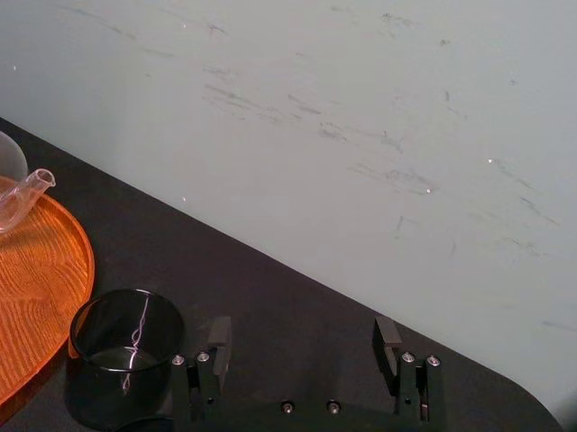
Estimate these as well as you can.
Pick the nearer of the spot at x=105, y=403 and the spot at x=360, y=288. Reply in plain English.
Of the spot at x=105, y=403 and the spot at x=360, y=288, the lower depth value goes to the spot at x=105, y=403.
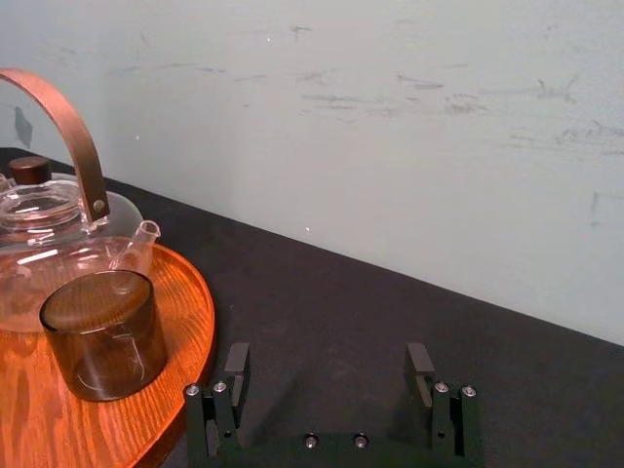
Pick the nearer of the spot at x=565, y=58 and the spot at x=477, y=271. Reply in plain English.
Of the spot at x=565, y=58 and the spot at x=477, y=271, the lower depth value goes to the spot at x=565, y=58.
